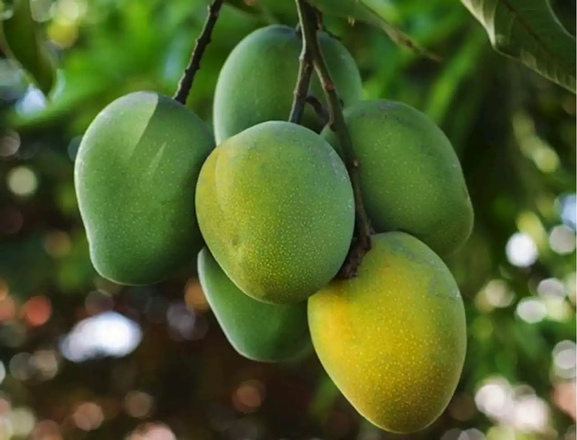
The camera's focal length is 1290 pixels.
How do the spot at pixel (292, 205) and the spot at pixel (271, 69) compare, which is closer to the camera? The nearer one is the spot at pixel (292, 205).
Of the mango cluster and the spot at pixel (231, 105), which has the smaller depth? The closer one is the mango cluster.
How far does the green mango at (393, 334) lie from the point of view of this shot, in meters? It's about 0.687 metres away.
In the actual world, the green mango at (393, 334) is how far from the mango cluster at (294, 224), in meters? Roughly 0.080 metres in a straight line.
